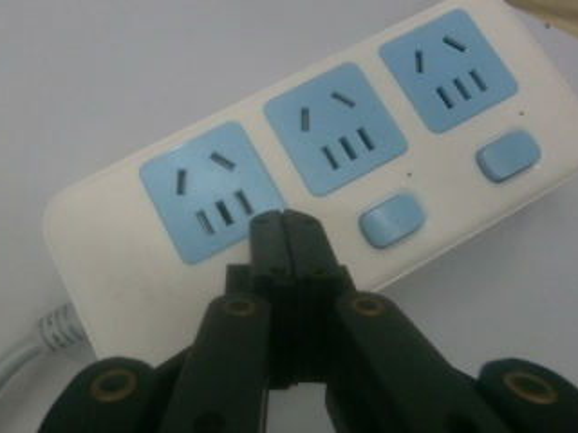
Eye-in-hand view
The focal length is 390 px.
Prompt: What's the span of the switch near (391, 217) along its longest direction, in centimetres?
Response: 1.8 cm

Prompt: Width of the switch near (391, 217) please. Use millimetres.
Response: 12 mm

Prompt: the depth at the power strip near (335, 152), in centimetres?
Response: 11.8 cm

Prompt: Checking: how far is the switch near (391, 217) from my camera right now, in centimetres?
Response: 11.3 cm

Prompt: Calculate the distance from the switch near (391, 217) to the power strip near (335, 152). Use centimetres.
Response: 2.5 cm

